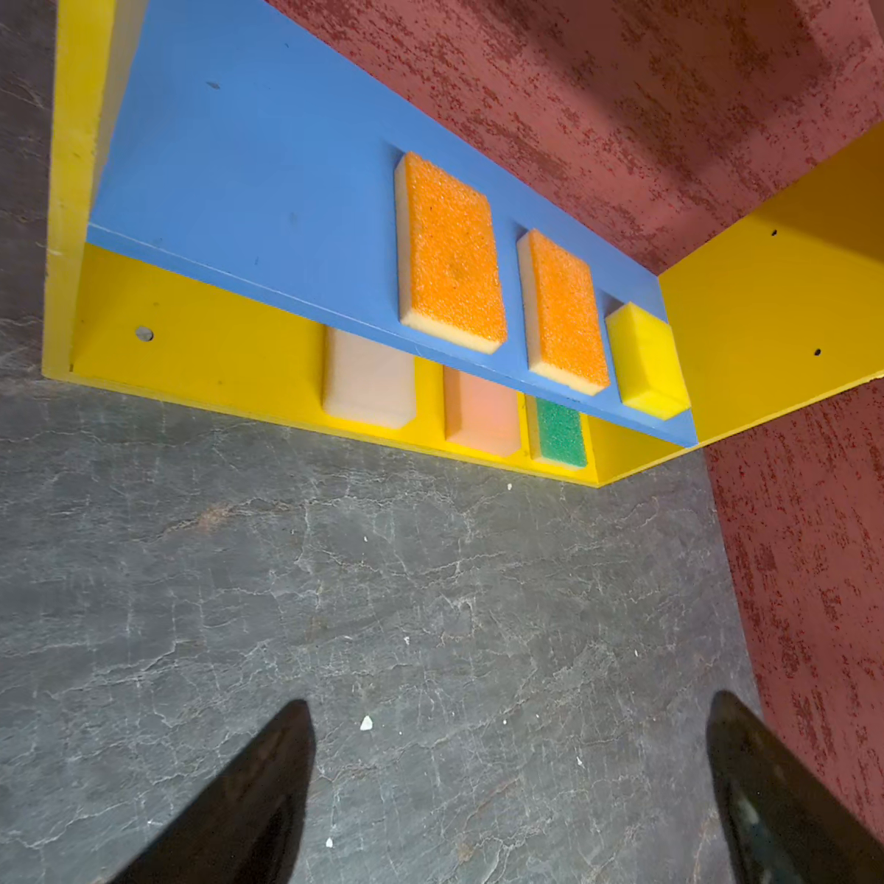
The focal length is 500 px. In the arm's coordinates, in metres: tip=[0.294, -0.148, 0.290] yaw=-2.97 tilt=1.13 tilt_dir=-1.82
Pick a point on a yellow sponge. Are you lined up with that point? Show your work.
Yellow sponge: pixel (642, 336)
Spot straight below the gripper: (176, 734)
Offset right in the image: about 0.246 m
Offset up in the image: about 0.286 m
Image right, in the arm's axes = (cos(yaw), sin(yaw)) = (cos(-2.97), sin(-2.97)) = (-0.985, -0.171)
Image up, in the arm's axes = (-sin(yaw), cos(yaw)) = (0.171, -0.985)
Move = offset right * image right + offset up * image up = 0.246 * (-0.985, -0.171) + 0.286 * (0.171, -0.985) = (-0.193, -0.324) m
Target = tip + move = (0.294, -0.148) + (-0.193, -0.324) = (0.101, -0.472) m
Distance to move = sqrt((-0.193)^2 + (-0.324)^2) = 0.377 m
Lined up (within 0.02 m)? 0.377 >= 0.02, so no
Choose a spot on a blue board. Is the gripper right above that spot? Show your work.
Blue board: pixel (258, 145)
Spot straight below the gripper: (176, 734)
Offset right in the image: about -0.063 m, ignoring height (the point only appears right of the landing spot because of the viewpoint)
Offset up in the image: about 0.265 m
Image right, in the arm's axes = (cos(yaw), sin(yaw)) = (cos(-2.97), sin(-2.97)) = (-0.985, -0.171)
Image up, in the arm's axes = (-sin(yaw), cos(yaw)) = (0.171, -0.985)
Move = offset right * image right + offset up * image up = -0.063 * (-0.985, -0.171) + 0.265 * (0.171, -0.985) = (0.107, -0.250) m
Target = tip + move = (0.294, -0.148) + (0.107, -0.250) = (0.401, -0.398) m
Distance to move = sqrt(0.107^2 + (-0.250)^2) = 0.272 m
Lined up (within 0.02 m)? 0.272 >= 0.02, so no
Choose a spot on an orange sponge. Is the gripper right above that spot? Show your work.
Orange sponge: pixel (450, 286)
Spot straight below the gripper: (176, 734)
Offset right in the image: about 0.053 m
Offset up in the image: about 0.225 m
Image right, in the arm's axes = (cos(yaw), sin(yaw)) = (cos(-2.97), sin(-2.97)) = (-0.985, -0.171)
Image up, in the arm's axes = (-sin(yaw), cos(yaw)) = (0.171, -0.985)
Move = offset right * image right + offset up * image up = 0.053 * (-0.985, -0.171) + 0.225 * (0.171, -0.985) = (-0.014, -0.231) m
Target = tip + move = (0.294, -0.148) + (-0.014, -0.231) = (0.280, -0.379) m
Distance to move = sqrt((-0.014)^2 + (-0.231)^2) = 0.231 m
Lined up (within 0.02 m)? 0.231 >= 0.02, so no
